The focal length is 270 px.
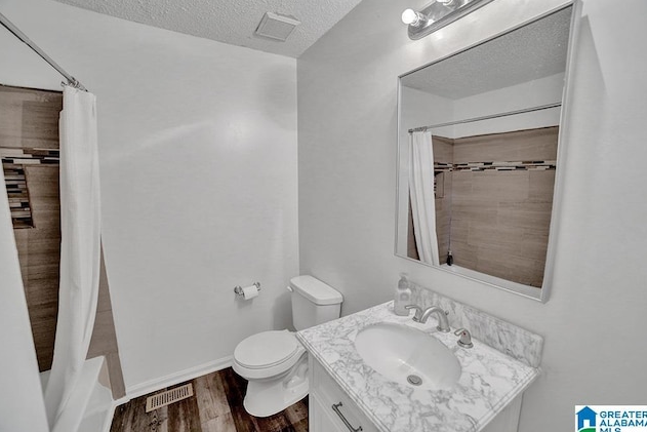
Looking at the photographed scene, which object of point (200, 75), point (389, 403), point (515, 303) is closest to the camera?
point (389, 403)

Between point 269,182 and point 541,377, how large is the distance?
1.86 metres

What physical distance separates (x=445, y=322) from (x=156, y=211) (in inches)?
70.2

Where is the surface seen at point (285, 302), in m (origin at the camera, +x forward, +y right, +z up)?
(2.32, -0.32, -0.74)

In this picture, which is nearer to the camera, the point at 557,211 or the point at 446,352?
the point at 557,211

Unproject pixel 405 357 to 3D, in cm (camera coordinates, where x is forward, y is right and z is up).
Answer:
(110, 33, -58)

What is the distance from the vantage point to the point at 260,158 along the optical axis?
2.07 metres

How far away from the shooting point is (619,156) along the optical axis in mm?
699

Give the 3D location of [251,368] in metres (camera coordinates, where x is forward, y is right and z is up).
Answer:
(1.56, -0.41, -0.88)

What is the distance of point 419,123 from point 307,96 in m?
1.08

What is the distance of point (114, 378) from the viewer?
1.76 meters

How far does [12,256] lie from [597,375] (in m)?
1.70

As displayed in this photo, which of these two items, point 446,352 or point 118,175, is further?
point 118,175

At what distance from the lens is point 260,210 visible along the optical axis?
212cm

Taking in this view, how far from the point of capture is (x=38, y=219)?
1422 millimetres

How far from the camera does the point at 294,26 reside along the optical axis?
5.49ft

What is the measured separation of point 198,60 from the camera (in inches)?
71.1

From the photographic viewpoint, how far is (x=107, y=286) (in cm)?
168

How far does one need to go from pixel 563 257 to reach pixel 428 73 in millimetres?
844

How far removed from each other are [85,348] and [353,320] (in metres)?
1.30

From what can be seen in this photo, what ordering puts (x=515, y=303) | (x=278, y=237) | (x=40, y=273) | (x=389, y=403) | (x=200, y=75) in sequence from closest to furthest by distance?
1. (x=389, y=403)
2. (x=515, y=303)
3. (x=40, y=273)
4. (x=200, y=75)
5. (x=278, y=237)

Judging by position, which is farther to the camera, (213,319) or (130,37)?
(213,319)

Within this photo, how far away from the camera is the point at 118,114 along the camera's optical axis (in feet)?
5.33
